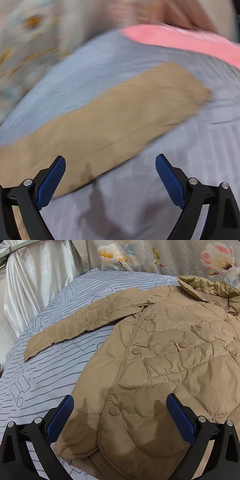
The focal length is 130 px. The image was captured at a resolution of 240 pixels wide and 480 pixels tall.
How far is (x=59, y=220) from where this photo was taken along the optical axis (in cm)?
15.5

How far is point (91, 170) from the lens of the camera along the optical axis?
0.195m

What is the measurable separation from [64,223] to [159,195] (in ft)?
0.548

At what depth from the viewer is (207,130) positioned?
167 millimetres

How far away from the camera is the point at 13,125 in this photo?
1.246ft

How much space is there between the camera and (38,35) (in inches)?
11.11

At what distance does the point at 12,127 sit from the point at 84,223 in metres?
0.464

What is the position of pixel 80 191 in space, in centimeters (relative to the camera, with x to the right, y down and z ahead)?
(-6.6, 12.3, 18.4)

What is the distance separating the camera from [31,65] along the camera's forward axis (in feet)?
1.085

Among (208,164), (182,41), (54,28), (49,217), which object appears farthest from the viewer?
(182,41)

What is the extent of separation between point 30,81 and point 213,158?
1.793ft

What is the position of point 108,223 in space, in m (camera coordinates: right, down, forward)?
(-0.012, 0.148, 0.136)

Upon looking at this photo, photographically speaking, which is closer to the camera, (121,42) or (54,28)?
(54,28)

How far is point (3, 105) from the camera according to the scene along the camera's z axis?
319 millimetres

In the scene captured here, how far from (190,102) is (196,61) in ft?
0.540

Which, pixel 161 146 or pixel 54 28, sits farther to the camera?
pixel 54 28

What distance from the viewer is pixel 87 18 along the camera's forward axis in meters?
0.333

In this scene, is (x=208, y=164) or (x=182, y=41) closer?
(x=208, y=164)

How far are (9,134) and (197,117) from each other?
58.9cm

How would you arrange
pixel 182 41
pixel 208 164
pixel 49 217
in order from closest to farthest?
pixel 208 164, pixel 49 217, pixel 182 41

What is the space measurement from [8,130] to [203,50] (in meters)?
0.781

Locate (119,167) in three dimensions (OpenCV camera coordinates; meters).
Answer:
(0.000, 0.075, 0.191)

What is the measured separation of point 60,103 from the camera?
36.8 centimetres
